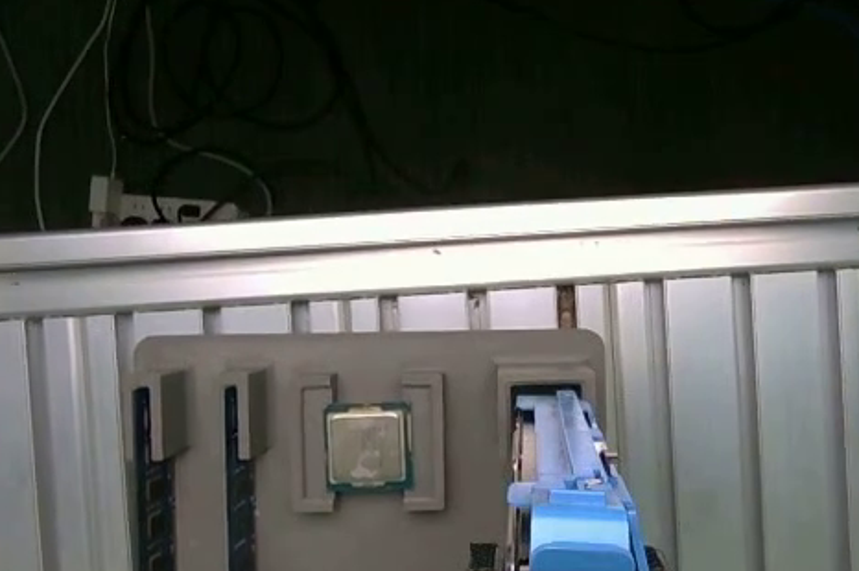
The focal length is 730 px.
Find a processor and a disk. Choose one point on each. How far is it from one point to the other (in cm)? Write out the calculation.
Processor: at (365, 450), depth ~ 31.0 cm
Disk: at (561, 461), depth ~ 16.9 cm
Offset in the image plane ~ 8.2 cm
Depth offset = 31.0 - 16.9 = 14.1 cm
Straight-line distance = sqrt(offset in the image plane**2 + depth offset**2) = sqrt(8.2**2 + 14.1**2) = 16.3 cm
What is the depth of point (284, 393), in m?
0.318
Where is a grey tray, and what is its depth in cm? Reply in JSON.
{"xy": [198, 358], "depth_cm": 31.9}
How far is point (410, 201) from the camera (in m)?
1.153
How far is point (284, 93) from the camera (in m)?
1.149
